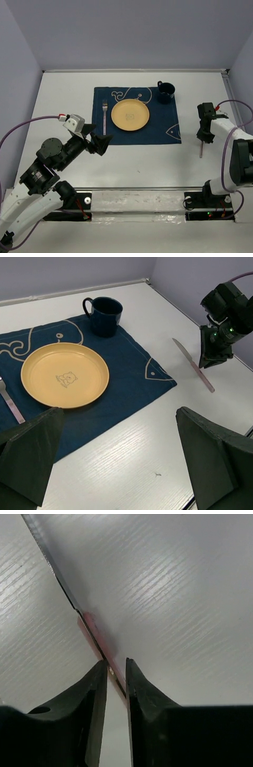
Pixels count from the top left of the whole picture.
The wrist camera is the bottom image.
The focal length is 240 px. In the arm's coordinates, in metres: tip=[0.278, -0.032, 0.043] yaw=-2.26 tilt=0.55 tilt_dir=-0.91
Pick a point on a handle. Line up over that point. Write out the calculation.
Handle: pixel (92, 632)
Spot straight below the gripper: (113, 651)
Gap right in the image: about -0.013 m
Gap up in the image: about 0.015 m
Image right, in the arm's axes = (cos(yaw), sin(yaw)) = (cos(-2.26), sin(-2.26)) = (-0.636, -0.772)
Image up, in the arm's axes = (-sin(yaw), cos(yaw)) = (0.772, -0.636)
Move = gap right * image right + gap up * image up = -0.013 * (-0.636, -0.772) + 0.015 * (0.772, -0.636) = (0.020, 0.000) m
New position = tip + move = (0.278, -0.032) + (0.020, 0.000) = (0.298, -0.032) m
Length of the move = sqrt(0.020^2 + 0.000^2) = 0.02000 m
Lined up before moving (within 0.02 m)? 0.02000 >= 0.02, so no
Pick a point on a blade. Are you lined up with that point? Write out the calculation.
Blade: pixel (45, 554)
Spot straight below the gripper: (113, 651)
Gap right in the image: about -0.038 m
Gap up in the image: about 0.066 m
Image right, in the arm's axes = (cos(yaw), sin(yaw)) = (cos(-2.26), sin(-2.26)) = (-0.636, -0.772)
Image up, in the arm's axes = (-sin(yaw), cos(yaw)) = (0.772, -0.636)
Move = gap right * image right + gap up * image up = -0.038 * (-0.636, -0.772) + 0.066 * (0.772, -0.636) = (0.075, -0.013) m
New position = tip + move = (0.278, -0.032) + (0.075, -0.013) = (0.353, -0.045) m
Length of the move = sqrt(0.075^2 + (-0.013)^2) = 0.076 m
Lined up (within 0.02 m)? 0.076 >= 0.02, so no
